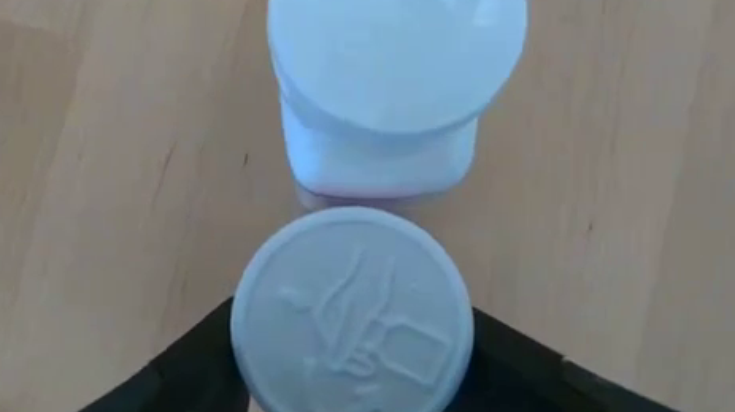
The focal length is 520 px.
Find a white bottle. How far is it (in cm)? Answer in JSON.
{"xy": [397, 22], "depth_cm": 7.3}
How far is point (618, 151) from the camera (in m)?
0.150
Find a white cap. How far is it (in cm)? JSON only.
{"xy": [351, 320], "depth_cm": 7.3}
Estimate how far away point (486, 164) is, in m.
0.152
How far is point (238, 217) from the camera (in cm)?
15.4
